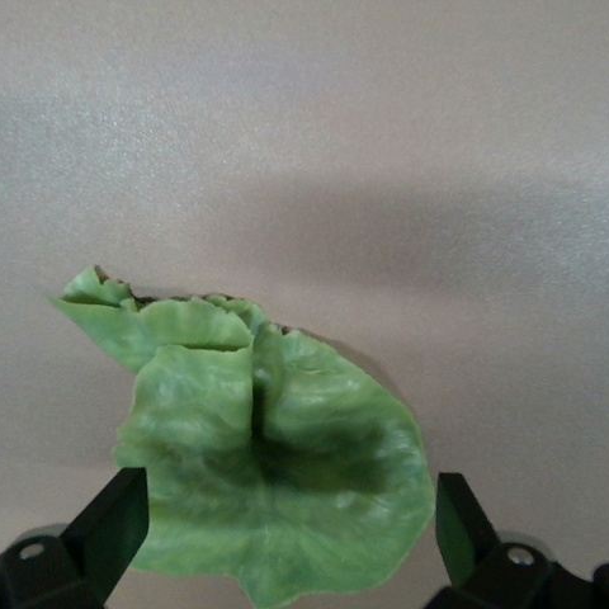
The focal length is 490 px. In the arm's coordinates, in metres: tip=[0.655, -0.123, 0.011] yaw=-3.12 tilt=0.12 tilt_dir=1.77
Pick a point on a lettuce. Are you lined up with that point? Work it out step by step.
Lettuce: pixel (275, 458)
Spot straight below the gripper: (293, 489)
Gap right in the picture ≈ -0.007 m
Gap up in the picture ≈ 0.010 m
Picture right, in the arm's axes = (cos(yaw), sin(yaw)) = (cos(-3.12), sin(-3.12)) = (-1.000, -0.022)
Picture up, in the arm's axes = (-sin(yaw), cos(yaw)) = (0.022, -1.000)
Move = gap right × picture right + gap up × picture up = -0.007 × (-1.000, -0.022) + 0.010 × (0.022, -1.000) = (0.007, -0.010) m
New position = tip + move = (0.655, -0.123) + (0.007, -0.010) = (0.662, -0.133) m
Distance to move = √(0.007² + (-0.010)²) = 0.012 m
Lined up (within 0.02 m)? 0.012 < 0.02, so yes
